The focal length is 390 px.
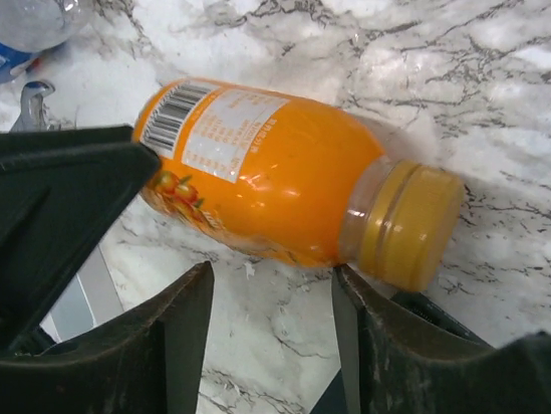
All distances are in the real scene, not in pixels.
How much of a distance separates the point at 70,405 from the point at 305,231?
0.262 feet

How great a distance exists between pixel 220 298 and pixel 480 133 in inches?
6.27

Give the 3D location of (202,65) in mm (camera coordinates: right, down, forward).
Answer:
(-39, -75, 213)

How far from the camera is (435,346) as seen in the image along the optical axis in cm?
7.0

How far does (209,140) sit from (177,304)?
0.182 ft

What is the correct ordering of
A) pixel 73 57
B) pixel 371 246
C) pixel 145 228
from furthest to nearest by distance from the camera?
pixel 73 57 > pixel 145 228 > pixel 371 246

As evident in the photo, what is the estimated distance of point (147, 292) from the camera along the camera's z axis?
0.886 ft

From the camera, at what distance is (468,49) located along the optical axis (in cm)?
13.6

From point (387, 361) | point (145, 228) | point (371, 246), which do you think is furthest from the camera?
point (145, 228)

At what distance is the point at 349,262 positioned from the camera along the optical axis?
12.9 cm

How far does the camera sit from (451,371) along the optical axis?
4.2 centimetres

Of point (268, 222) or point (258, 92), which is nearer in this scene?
point (268, 222)

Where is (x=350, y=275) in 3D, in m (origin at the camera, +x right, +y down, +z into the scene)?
(0.024, 0.022, 0.126)

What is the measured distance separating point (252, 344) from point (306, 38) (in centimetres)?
15.8

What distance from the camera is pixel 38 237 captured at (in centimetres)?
13.0

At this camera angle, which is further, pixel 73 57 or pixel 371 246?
pixel 73 57

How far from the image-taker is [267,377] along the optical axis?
8.38 inches

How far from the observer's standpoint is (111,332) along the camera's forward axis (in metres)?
0.086

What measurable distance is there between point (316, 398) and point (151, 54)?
21.3 cm

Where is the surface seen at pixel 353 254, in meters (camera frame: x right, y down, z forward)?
(0.025, 0.015, 0.123)

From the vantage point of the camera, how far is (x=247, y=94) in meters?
0.141

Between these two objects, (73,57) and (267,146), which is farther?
(73,57)

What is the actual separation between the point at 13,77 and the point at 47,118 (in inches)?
1.46
